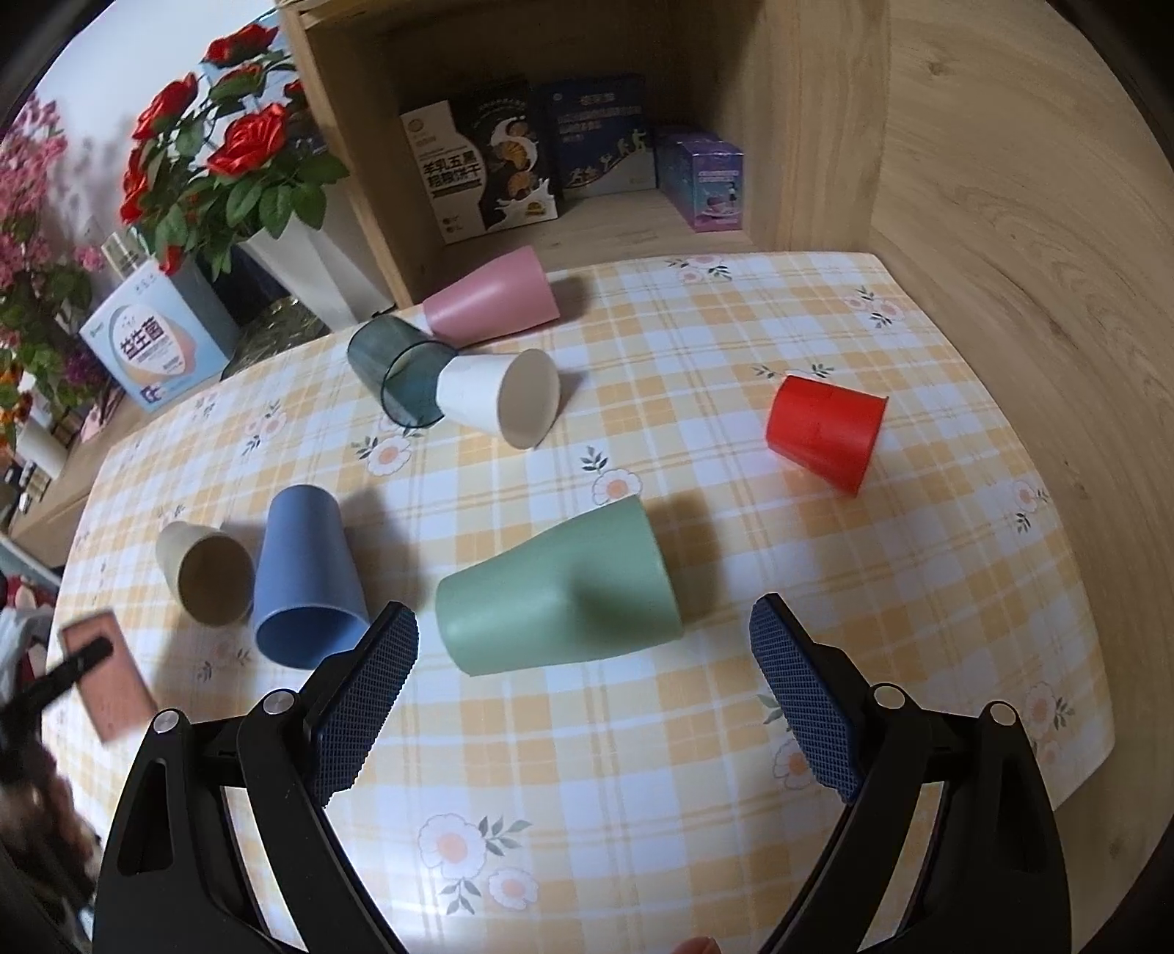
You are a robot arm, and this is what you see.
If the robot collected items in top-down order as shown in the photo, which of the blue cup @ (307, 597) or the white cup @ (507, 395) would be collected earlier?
the white cup
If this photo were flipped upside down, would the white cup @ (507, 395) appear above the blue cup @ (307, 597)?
no
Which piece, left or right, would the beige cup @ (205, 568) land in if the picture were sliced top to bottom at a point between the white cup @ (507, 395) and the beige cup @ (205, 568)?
left
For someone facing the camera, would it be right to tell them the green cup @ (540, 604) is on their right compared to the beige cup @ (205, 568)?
no
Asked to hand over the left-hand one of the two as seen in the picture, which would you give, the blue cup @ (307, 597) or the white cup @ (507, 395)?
the blue cup
